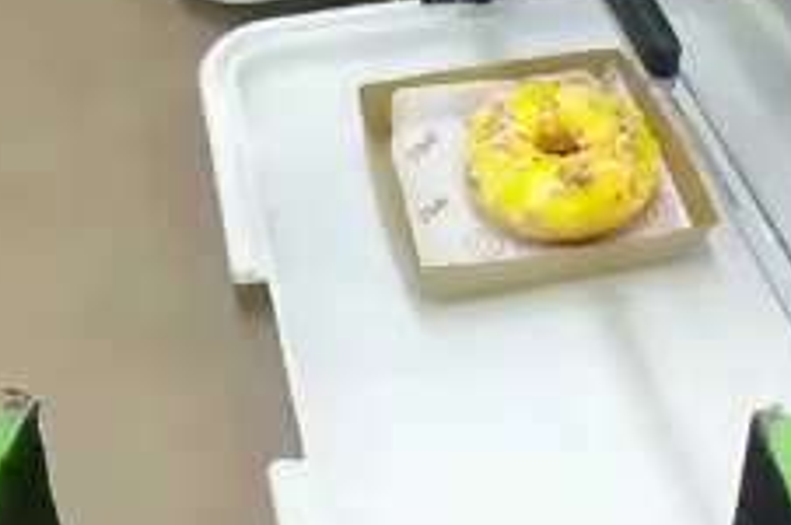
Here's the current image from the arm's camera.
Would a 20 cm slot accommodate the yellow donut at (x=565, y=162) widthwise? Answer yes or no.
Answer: Yes.
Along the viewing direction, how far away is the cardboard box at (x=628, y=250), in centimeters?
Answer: The camera is 56.6 cm from the cardboard box at (x=628, y=250).
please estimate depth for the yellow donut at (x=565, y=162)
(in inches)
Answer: Estimated at 22.9 in.
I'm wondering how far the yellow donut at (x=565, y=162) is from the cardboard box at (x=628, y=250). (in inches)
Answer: It comes to 2.0 in.
